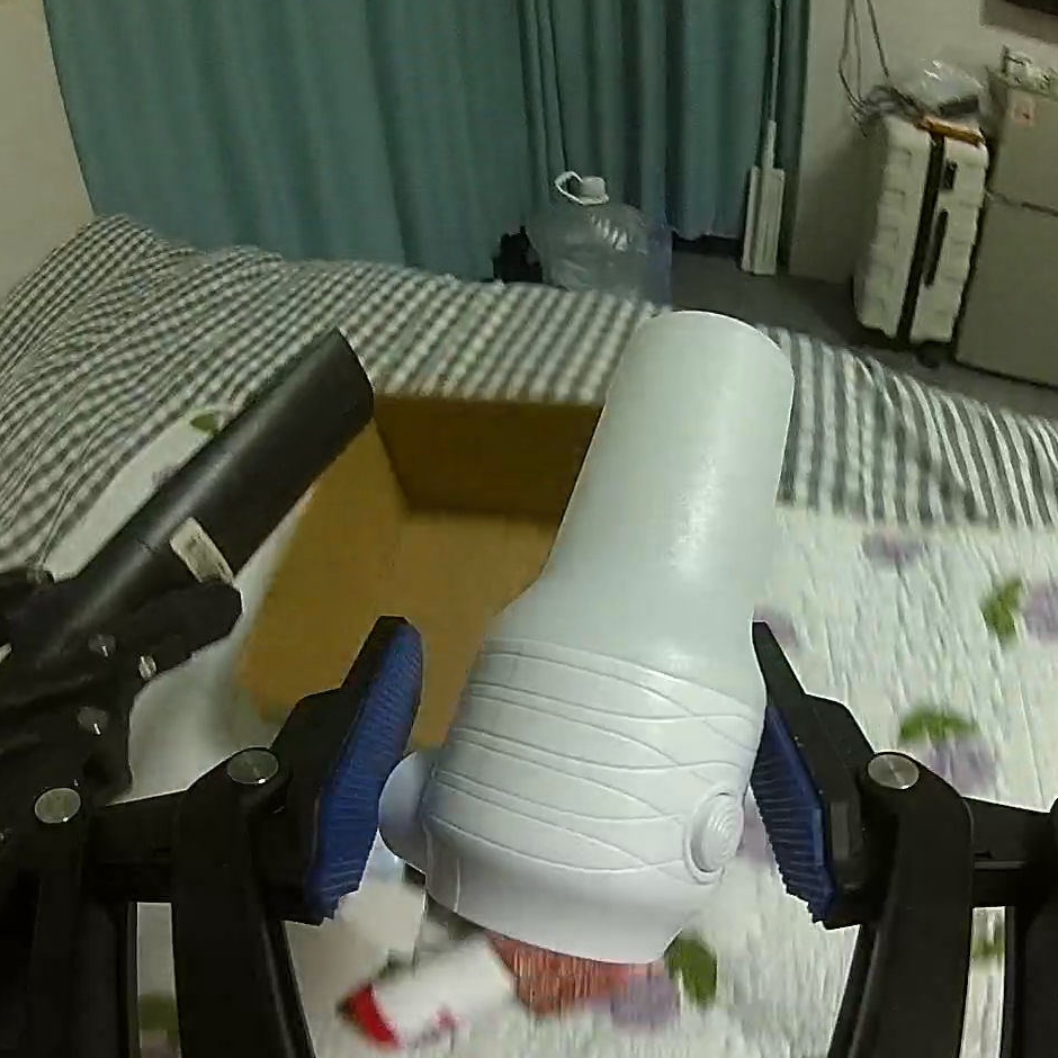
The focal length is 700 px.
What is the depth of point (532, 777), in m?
0.076
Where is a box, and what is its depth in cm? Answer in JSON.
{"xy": [483, 451], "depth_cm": 39.1}
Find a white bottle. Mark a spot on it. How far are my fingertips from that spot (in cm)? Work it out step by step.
Where the fingertips would meet: at (580, 644), depth: about 12.9 cm
White bottle: at (664, 529), depth: about 9.7 cm
Forward = object depth - fingertip depth = 9.7 - 12.9 = -3.2 cm
Right of the fingertips: about 1.2 cm
Down from the fingertips: about -2.6 cm
Straight-line distance = sqrt(forward^2 + right^2 + down^2) = sqrt((-3.2)^2 + 1.2^2 + (-2.6)^2) = 4.3 cm
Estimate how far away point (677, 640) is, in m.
0.087
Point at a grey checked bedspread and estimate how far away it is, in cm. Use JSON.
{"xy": [968, 417], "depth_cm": 49.4}
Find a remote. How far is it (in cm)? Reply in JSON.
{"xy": [249, 474], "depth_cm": 17.9}
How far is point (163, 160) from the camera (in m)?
1.006
